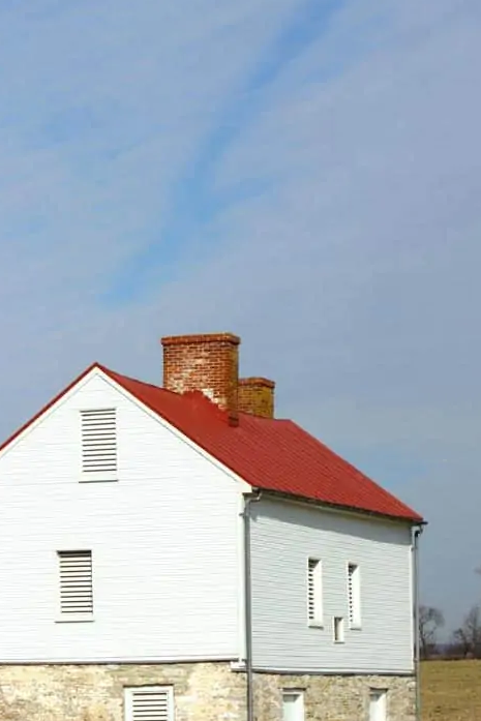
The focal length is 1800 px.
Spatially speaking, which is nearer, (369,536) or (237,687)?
(237,687)

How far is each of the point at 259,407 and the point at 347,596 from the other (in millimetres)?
6150

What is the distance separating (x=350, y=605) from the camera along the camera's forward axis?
40.6m

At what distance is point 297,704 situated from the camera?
37416mm

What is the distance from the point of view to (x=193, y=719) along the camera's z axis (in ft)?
117

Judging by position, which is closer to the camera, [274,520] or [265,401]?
[274,520]

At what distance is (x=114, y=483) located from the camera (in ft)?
121

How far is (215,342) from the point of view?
4029cm

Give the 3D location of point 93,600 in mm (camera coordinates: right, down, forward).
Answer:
(-3020, 4935, 36922)

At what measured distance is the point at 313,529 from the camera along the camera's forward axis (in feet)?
127

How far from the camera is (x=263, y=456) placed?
3889 cm

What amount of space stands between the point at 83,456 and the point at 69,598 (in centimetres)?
295

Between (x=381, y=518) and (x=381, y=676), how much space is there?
365 centimetres

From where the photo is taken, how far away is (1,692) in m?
37.6

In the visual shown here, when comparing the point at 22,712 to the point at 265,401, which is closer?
the point at 22,712

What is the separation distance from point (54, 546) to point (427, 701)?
38.3 m

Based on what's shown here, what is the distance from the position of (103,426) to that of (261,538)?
13.3 ft

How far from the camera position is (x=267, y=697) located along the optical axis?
35.9m

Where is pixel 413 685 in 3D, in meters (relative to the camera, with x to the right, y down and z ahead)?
(4.19, 7.88, 43.52)

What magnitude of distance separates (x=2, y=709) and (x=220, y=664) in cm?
517

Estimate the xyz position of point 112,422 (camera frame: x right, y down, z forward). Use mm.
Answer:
(-2653, 1285, 37163)
